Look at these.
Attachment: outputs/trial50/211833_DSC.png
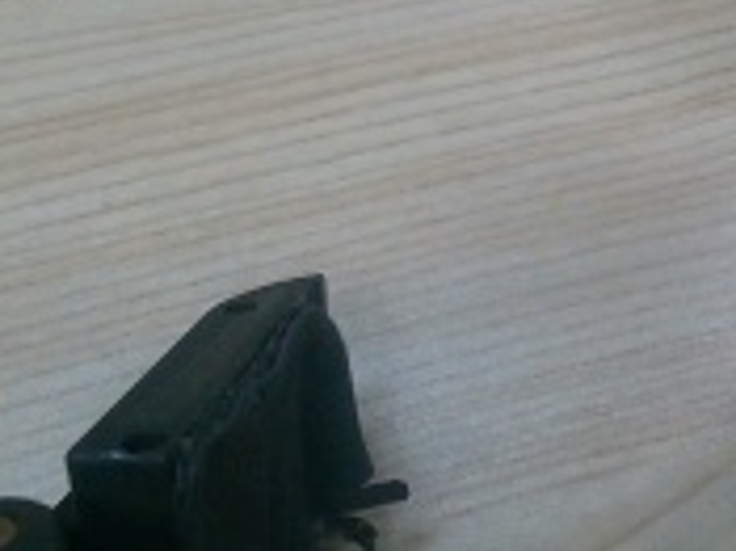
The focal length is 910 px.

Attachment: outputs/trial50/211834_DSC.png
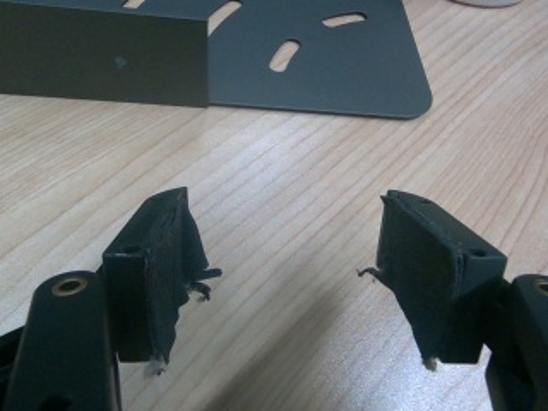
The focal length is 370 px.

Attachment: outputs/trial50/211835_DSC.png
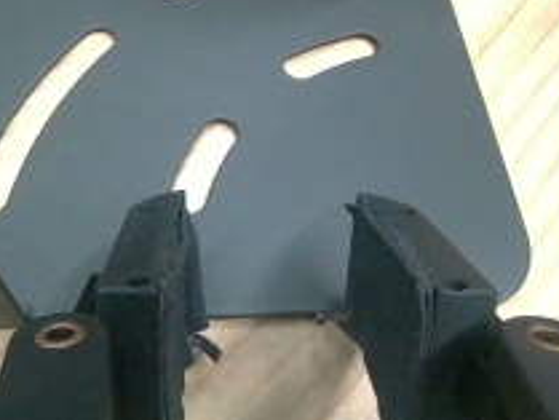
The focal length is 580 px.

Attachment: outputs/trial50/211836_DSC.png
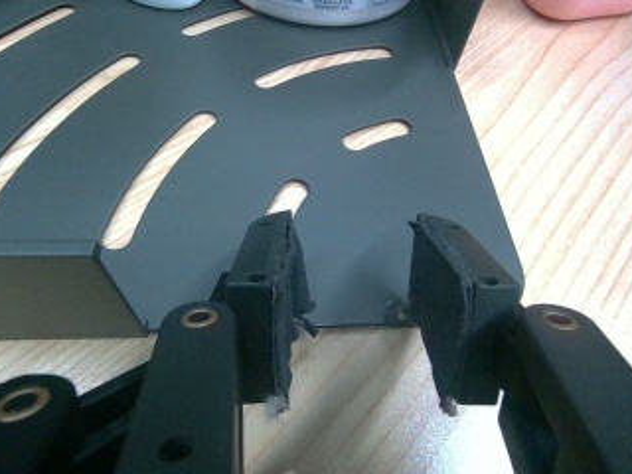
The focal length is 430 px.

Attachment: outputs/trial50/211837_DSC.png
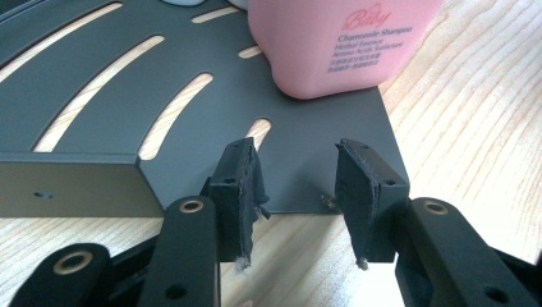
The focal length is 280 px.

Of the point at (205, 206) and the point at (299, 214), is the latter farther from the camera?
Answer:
yes
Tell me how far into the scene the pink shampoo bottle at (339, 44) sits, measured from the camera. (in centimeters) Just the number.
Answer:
10.5
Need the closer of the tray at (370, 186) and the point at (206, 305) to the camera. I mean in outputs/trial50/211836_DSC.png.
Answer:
point at (206, 305)
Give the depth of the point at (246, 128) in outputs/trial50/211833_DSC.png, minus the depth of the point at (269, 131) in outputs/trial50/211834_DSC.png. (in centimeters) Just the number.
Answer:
-2.2
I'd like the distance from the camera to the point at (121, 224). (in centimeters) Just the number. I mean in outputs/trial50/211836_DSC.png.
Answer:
11.2
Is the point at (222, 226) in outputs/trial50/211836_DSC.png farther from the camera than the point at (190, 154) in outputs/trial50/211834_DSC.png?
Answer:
no
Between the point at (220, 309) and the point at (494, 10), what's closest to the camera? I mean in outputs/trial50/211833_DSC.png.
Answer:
point at (220, 309)
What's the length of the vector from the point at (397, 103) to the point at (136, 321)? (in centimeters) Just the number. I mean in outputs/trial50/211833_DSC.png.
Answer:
4.4
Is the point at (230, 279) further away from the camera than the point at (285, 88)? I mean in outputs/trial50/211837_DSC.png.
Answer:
no
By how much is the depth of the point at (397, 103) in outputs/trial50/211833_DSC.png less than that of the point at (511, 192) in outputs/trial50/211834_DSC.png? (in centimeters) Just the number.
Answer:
2.5
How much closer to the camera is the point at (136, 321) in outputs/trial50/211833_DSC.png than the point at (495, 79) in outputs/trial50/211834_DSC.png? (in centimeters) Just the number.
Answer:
7.0
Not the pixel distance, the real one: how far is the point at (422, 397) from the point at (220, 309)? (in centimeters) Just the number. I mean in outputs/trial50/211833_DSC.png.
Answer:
2.8
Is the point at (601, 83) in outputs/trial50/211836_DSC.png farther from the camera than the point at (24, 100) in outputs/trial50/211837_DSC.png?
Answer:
yes
